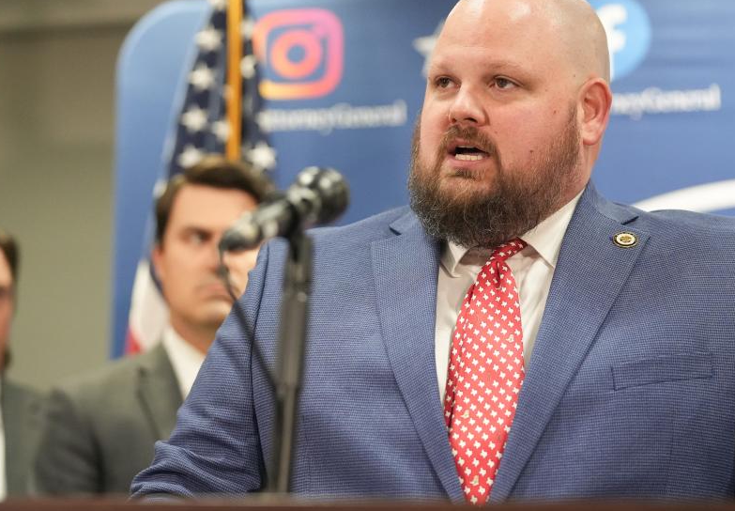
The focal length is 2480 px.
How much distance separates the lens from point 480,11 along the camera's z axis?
15.5 ft

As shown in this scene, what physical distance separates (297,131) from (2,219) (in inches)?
197

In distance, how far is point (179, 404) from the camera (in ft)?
25.6

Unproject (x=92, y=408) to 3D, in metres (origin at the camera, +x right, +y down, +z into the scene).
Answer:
(-0.85, 0.47, 7.71)

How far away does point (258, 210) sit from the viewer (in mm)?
3466

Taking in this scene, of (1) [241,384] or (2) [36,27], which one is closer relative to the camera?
(1) [241,384]

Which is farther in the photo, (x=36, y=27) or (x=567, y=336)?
(x=36, y=27)

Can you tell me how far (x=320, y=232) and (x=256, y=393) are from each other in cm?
66

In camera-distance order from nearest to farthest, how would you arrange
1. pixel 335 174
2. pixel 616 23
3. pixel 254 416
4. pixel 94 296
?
pixel 335 174
pixel 254 416
pixel 616 23
pixel 94 296

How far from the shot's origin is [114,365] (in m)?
7.99

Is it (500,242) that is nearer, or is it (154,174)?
(500,242)

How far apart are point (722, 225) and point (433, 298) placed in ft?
1.88

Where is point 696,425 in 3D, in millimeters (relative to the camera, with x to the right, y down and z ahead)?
(554, 285, 4177)

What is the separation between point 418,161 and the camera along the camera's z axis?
16.1 feet

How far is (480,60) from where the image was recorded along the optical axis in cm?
467

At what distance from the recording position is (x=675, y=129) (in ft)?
27.3

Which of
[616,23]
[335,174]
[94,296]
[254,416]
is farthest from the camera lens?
[94,296]

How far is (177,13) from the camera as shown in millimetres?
9438

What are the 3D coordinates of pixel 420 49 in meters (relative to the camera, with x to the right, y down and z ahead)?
(0.19, -0.73, 8.82)

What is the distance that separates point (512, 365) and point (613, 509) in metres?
2.07

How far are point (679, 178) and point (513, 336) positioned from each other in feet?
12.8

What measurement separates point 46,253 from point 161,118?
15.1 feet

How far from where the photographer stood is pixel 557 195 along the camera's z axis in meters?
4.84
